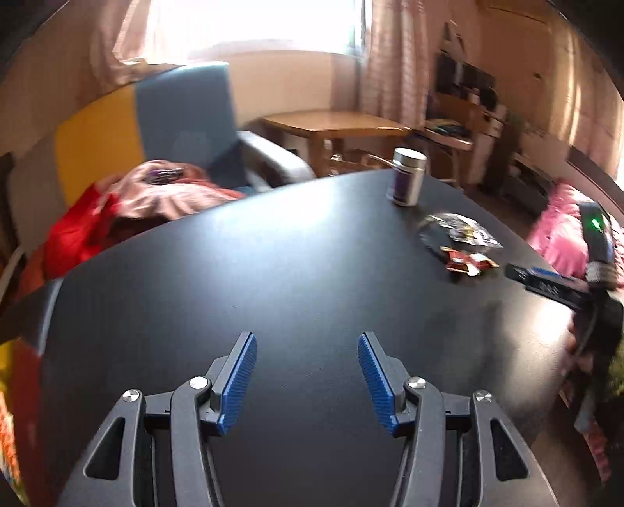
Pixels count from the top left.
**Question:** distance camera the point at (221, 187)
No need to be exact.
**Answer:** 839 mm

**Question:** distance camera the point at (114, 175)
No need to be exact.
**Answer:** 588 mm

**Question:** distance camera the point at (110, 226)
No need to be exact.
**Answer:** 431 mm

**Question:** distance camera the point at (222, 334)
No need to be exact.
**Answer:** 226 mm

